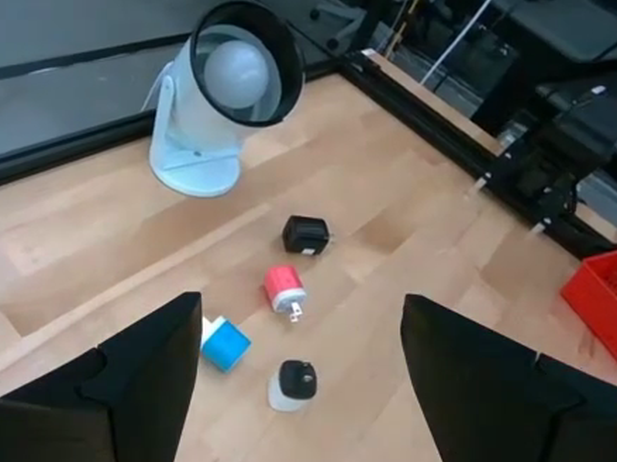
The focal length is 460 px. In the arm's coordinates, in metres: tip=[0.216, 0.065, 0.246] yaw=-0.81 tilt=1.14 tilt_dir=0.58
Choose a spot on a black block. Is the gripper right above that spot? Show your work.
Black block: at (306, 233)
Going straight down, the gripper lands: below the picture
Gap right in the picture: about 0.126 m
Gap up in the picture: about 0.266 m
Picture right, in the arm's axes = (cos(yaw), sin(yaw)) = (cos(-0.81), sin(-0.81)) = (0.689, -0.724)
Picture up, in the arm's axes = (-sin(yaw), cos(yaw)) = (0.724, 0.689)
Move = gap right * picture right + gap up * picture up = 0.126 * (0.689, -0.724) + 0.266 * (0.724, 0.689) = (0.279, 0.092) m
Target = tip + move = (0.216, 0.065) + (0.279, 0.092) = (0.495, 0.157) m
Distance to move = sqrt(0.279^2 + 0.092^2) = 0.294 m
Lined up (within 0.02 m)? 0.294 >= 0.02, so no
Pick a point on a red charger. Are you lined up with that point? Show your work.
Red charger: at (286, 288)
Going straight down, the gripper lands: below the picture
Gap right in the picture: about 0.103 m
Gap up in the picture: about 0.192 m
Picture right, in the arm's axes = (cos(yaw), sin(yaw)) = (cos(-0.81), sin(-0.81)) = (0.689, -0.724)
Picture up, in the arm's axes = (-sin(yaw), cos(yaw)) = (0.724, 0.689)
Move = gap right * picture right + gap up * picture up = 0.103 * (0.689, -0.724) + 0.192 * (0.724, 0.689) = (0.210, 0.058) m
Target = tip + move = (0.216, 0.065) + (0.210, 0.058) = (0.426, 0.123) m
Distance to move = sqrt(0.210^2 + 0.058^2) = 0.218 m
Lined up (within 0.02 m)? 0.218 >= 0.02, so no
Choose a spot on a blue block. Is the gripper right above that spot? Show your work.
Blue block: at (224, 342)
Going straight down, the gripper lands: below the picture
Gap right in the picture: about 0.046 m
Gap up in the picture: about 0.124 m
Picture right, in the arm's axes = (cos(yaw), sin(yaw)) = (cos(-0.81), sin(-0.81)) = (0.689, -0.724)
Picture up, in the arm's axes = (-sin(yaw), cos(yaw)) = (0.724, 0.689)
Move = gap right * picture right + gap up * picture up = 0.046 * (0.689, -0.724) + 0.124 * (0.724, 0.689) = (0.121, 0.052) m
Target = tip + move = (0.216, 0.065) + (0.121, 0.052) = (0.337, 0.117) m
Distance to move = sqrt(0.121^2 + 0.052^2) = 0.132 m
Lined up (within 0.02 m)? 0.132 >= 0.02, so no
